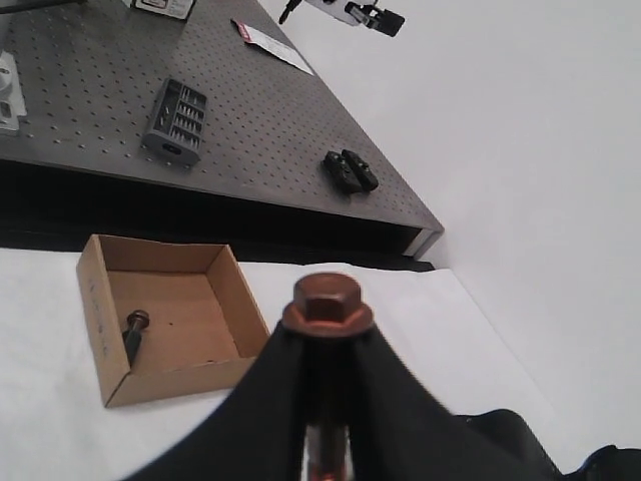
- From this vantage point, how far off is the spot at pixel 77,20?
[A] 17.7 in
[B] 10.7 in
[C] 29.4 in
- C
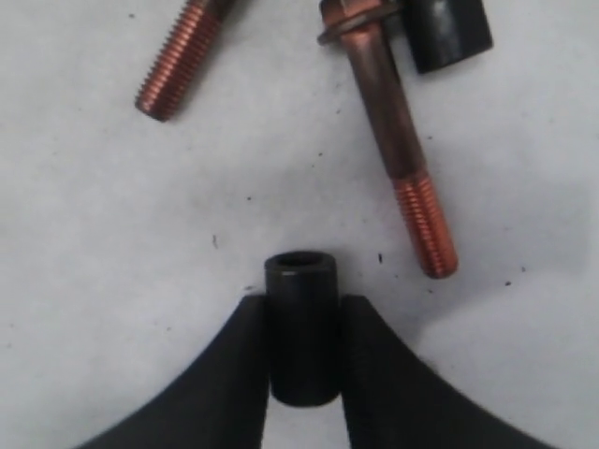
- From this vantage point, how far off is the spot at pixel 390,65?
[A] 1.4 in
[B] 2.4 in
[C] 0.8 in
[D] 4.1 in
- D
